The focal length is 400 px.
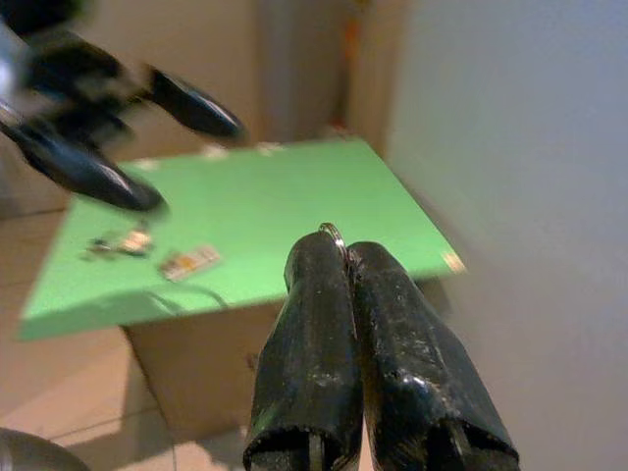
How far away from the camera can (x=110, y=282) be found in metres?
0.56

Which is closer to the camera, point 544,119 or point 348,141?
point 544,119

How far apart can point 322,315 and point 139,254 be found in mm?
607

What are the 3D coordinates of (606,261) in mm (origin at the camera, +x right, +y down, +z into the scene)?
(321, 34, 430)

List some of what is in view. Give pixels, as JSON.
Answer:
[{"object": "key ring", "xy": [332, 234]}]

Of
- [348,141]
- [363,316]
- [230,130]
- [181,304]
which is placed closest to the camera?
[363,316]

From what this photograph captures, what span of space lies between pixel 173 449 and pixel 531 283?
0.82 m

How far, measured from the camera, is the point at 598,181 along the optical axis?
0.42 metres

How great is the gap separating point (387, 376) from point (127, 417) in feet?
3.54

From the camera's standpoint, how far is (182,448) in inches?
34.81

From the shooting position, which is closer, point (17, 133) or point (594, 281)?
point (17, 133)

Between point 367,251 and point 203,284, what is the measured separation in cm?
51.4

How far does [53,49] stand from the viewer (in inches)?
8.46

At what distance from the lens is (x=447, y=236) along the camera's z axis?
2.299 feet

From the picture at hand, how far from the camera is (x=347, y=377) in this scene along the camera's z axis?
0.06 metres

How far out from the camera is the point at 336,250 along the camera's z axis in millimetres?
83

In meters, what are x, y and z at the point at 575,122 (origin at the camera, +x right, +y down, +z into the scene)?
(0.292, -0.120, 0.437)

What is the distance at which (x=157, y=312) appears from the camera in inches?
20.87
